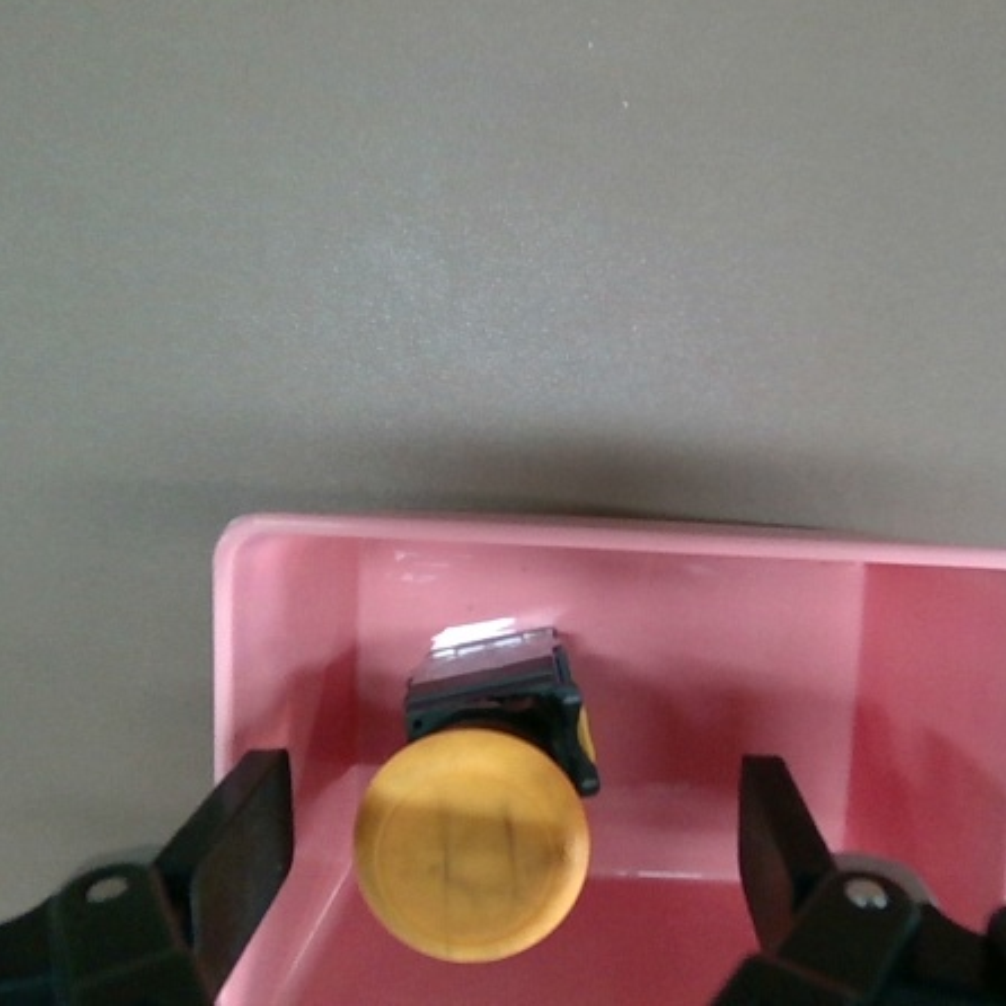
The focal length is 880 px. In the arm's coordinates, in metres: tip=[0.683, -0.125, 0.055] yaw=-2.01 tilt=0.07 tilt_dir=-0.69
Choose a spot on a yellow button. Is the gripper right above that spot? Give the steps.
Yellow button: pixel (472, 835)
Where the gripper would land: (523, 785)
Offset right in the image ≈ -0.007 m
Offset up in the image ≈ 0.002 m
Image right, in the arm's axes = (cos(yaw), sin(yaw)) = (cos(-2.01), sin(-2.01)) = (-0.425, -0.905)
Image up, in the arm's axes = (-sin(yaw), cos(yaw)) = (0.905, -0.425)
Move = offset right × image right + offset up × image up = -0.007 × (-0.425, -0.905) + 0.002 × (0.905, -0.425) = (0.005, 0.005) m
Target = tip + move = (0.683, -0.125) + (0.005, 0.005) = (0.688, -0.120) m
Distance to move = √(0.005² + 0.005²) = 0.007 m
Lined up (within 0.02 m)? 0.007 < 0.02, so yes
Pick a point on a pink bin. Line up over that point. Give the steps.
Pink bin: pixel (883, 666)
Where the gripper would land: (523, 785)
Offset right in the image ≈ 0.085 m
Offset up in the image ≈ 0.010 m
Image right, in the arm's axes = (cos(yaw), sin(yaw)) = (cos(-2.01), sin(-2.01)) = (-0.425, -0.905)
Image up, in the arm's axes = (-sin(yaw), cos(yaw)) = (0.905, -0.425)
Move = offset right × image right + offset up × image up = 0.085 × (-0.425, -0.905) + 0.010 × (0.905, -0.425) = (-0.027, -0.081) m
Target = tip + move = (0.683, -0.125) + (-0.027, -0.081) = (0.656, -0.206) m
Distance to move = √((-0.027)² + (-0.081)²) = 0.085 m
Lined up before moving (within 0.02 m)? 0.085 ≥ 0.02, so no
